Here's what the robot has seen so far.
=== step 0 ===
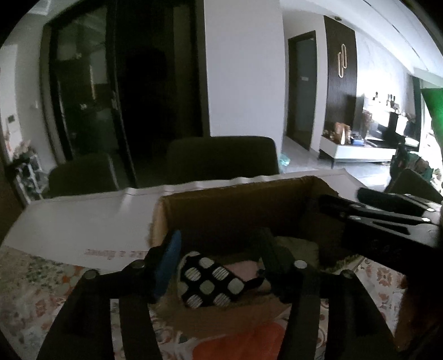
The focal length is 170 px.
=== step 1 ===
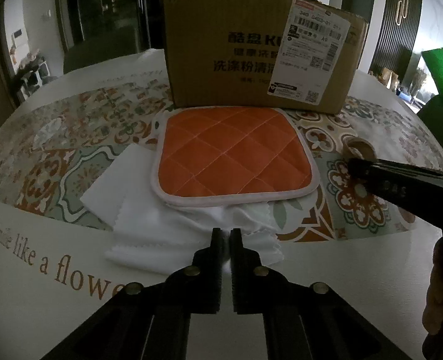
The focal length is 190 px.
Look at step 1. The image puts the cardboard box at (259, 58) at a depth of 0.178 metres.
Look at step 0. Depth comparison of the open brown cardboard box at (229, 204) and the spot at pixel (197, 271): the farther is the open brown cardboard box at (229, 204).
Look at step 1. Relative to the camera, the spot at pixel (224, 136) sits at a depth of 0.184 metres.
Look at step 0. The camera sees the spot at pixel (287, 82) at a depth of 2.938 metres.
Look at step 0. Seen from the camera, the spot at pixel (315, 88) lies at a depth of 2.229 metres.
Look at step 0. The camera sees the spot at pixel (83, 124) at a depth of 1.159 metres.
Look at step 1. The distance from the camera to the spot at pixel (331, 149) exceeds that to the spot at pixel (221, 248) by 0.093 metres.
